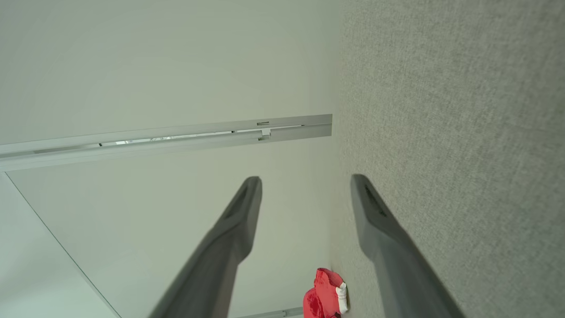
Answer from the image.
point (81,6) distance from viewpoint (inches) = 22.7
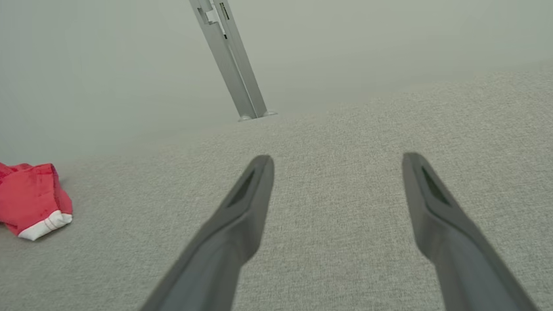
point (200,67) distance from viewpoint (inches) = 30.6
